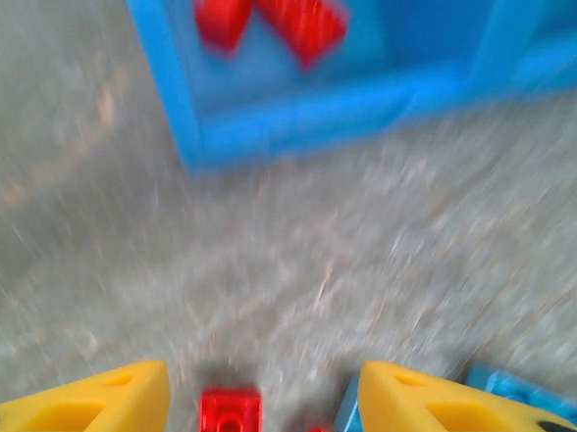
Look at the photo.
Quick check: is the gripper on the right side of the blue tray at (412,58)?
No.
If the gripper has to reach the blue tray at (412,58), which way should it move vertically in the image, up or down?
up
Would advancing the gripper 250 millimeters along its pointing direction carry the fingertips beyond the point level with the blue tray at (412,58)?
Yes.
